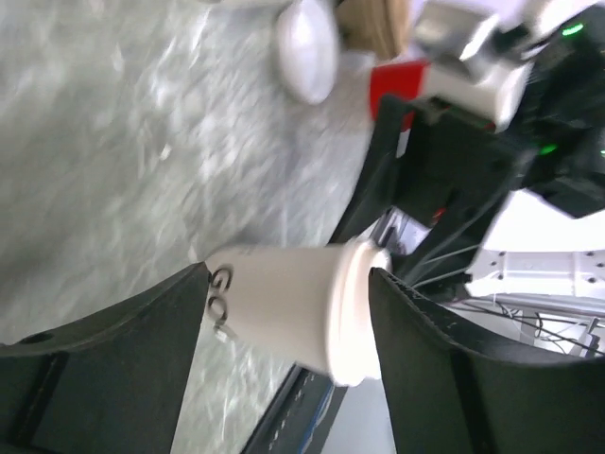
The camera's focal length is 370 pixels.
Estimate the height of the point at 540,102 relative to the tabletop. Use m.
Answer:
It's 0.207 m up.
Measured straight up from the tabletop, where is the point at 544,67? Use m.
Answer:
Its height is 0.207 m.
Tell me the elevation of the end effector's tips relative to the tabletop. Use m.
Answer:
The drop is 0.111 m.
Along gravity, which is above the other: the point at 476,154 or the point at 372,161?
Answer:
The point at 476,154 is higher.
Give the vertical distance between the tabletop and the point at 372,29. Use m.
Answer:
It's 0.045 m up.
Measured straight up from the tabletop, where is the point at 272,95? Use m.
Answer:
Its height is 0.000 m.
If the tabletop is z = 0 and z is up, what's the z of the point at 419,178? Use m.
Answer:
Its height is 0.131 m.
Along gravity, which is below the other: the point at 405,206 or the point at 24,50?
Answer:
It's the point at 24,50.
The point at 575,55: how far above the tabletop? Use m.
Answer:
It's 0.222 m up.
